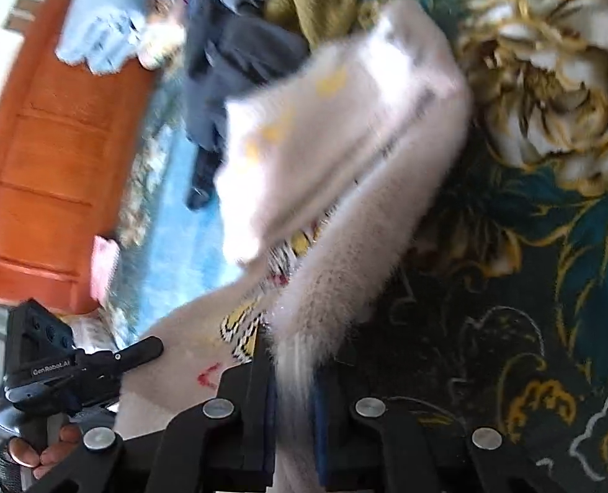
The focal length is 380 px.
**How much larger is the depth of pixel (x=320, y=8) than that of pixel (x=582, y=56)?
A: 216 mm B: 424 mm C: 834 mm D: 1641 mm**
A

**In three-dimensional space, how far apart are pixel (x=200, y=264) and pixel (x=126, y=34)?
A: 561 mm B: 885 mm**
B

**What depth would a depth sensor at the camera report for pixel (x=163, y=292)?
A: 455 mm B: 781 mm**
B

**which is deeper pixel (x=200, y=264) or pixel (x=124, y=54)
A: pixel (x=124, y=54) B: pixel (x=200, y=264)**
A

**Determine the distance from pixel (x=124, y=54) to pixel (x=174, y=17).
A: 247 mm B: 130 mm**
A

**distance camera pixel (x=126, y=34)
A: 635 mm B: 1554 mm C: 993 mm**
C

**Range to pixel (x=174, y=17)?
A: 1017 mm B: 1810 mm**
A

